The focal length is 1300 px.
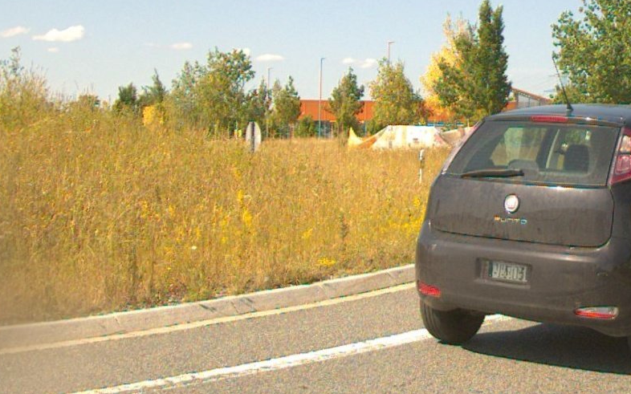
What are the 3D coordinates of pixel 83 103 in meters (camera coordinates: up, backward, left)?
(1.23, -18.22, 3.17)

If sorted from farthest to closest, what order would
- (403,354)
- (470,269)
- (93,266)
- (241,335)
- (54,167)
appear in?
(54,167)
(93,266)
(241,335)
(403,354)
(470,269)

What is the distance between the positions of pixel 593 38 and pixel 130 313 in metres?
40.8

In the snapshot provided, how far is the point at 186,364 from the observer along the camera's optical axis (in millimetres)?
7707

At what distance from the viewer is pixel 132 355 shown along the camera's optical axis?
7968 millimetres

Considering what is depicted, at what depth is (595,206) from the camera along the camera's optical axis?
687cm

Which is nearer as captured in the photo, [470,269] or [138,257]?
[470,269]

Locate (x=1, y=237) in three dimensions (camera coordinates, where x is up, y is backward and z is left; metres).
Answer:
(-0.31, -11.10, 2.57)

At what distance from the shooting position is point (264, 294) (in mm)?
9758

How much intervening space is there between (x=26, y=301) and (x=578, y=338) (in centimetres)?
398

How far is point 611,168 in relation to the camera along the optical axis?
7.02 metres

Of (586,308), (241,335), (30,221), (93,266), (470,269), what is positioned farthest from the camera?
(30,221)

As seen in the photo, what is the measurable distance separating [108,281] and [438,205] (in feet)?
10.7

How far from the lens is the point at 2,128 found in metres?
16.2

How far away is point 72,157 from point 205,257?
3684 millimetres

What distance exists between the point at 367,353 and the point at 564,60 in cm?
4243

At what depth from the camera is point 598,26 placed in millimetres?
48304

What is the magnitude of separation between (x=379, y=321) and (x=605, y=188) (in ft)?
8.00

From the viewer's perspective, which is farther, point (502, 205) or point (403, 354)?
point (403, 354)

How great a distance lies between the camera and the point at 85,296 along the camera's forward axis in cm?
952

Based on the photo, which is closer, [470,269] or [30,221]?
[470,269]

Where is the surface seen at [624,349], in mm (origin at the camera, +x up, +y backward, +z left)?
(-778, -6871, -1643)

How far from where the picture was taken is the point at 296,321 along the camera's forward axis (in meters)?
9.07
